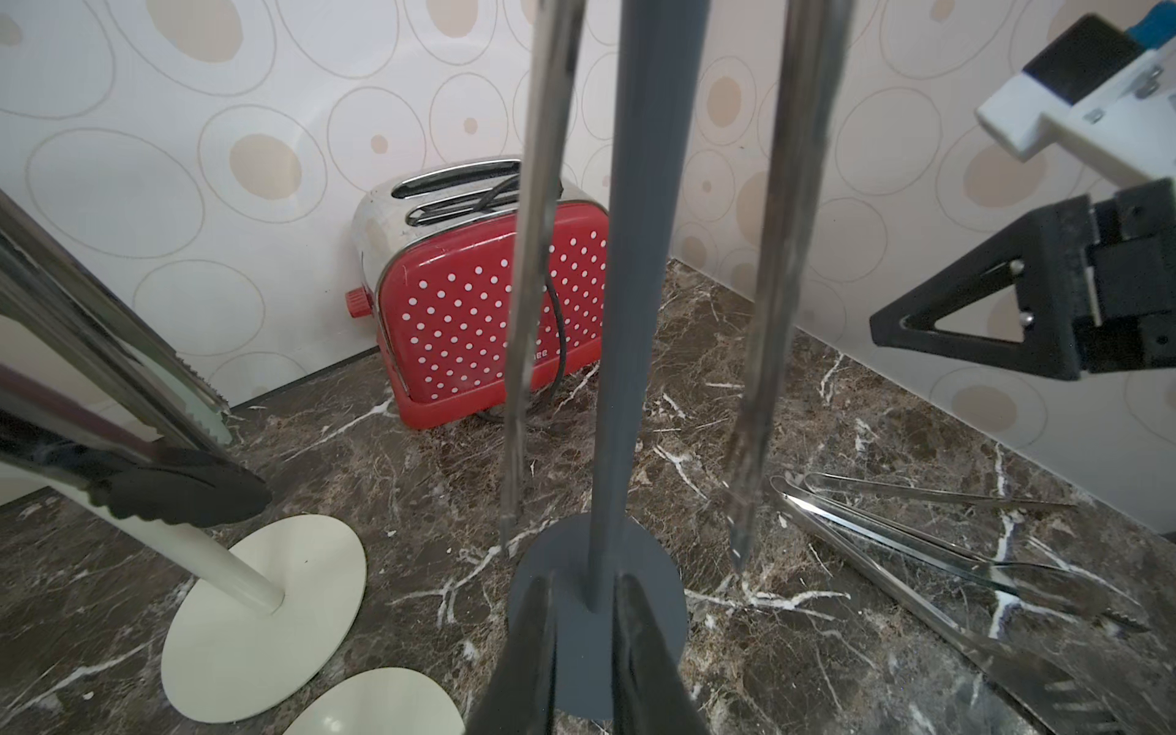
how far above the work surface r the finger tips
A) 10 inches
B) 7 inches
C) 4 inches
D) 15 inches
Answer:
A)
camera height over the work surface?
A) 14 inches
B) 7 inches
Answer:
A)
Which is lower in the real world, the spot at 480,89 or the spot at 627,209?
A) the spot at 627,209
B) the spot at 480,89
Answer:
B)
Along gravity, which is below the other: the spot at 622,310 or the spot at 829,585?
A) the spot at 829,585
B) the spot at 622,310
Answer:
A)
